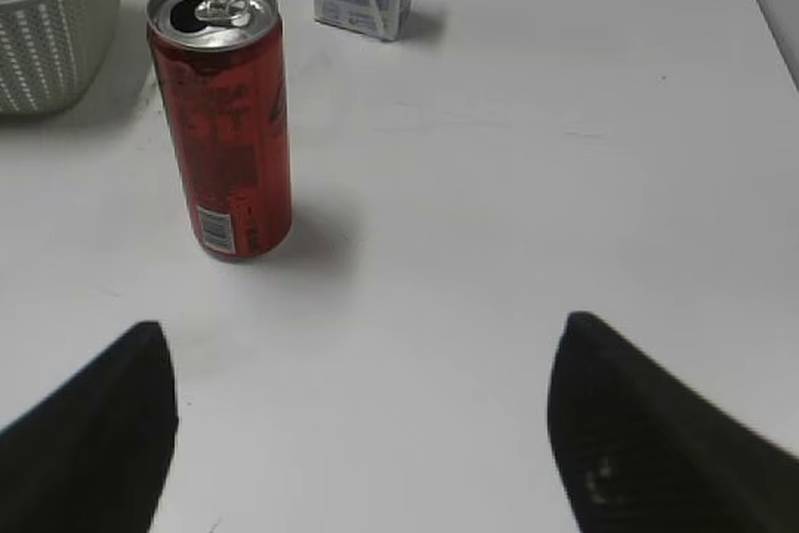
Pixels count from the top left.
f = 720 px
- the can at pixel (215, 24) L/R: left
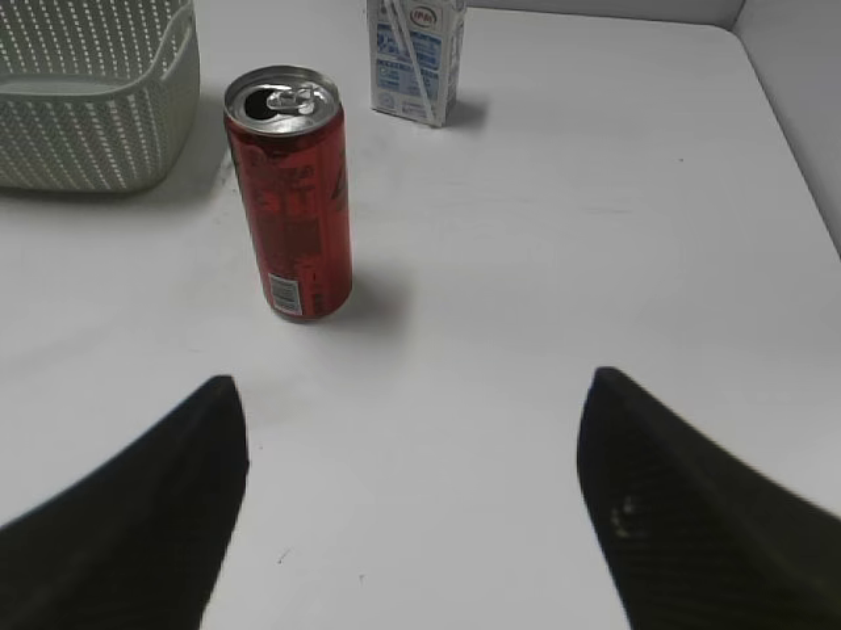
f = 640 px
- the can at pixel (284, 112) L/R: left
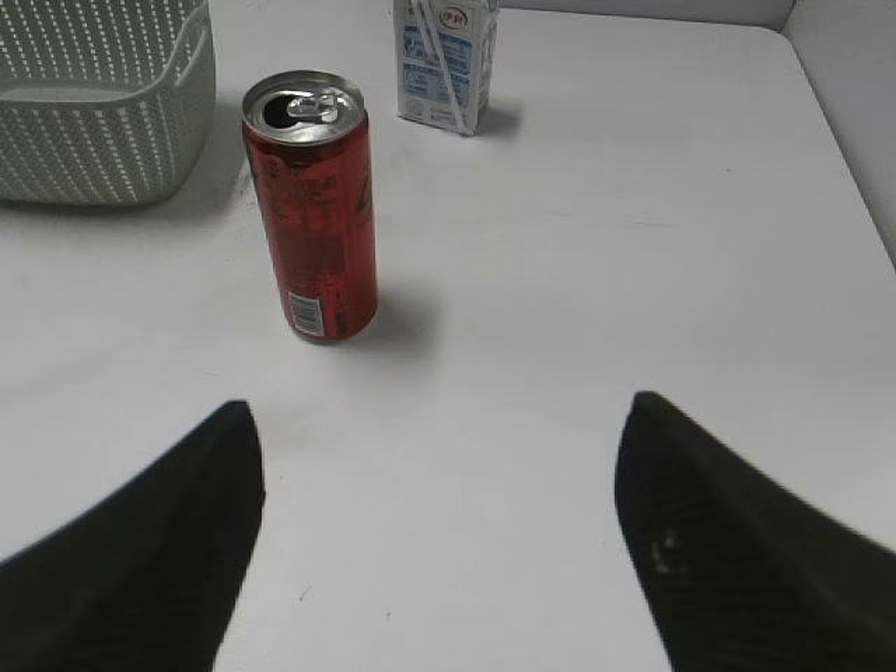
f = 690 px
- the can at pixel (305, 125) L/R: left
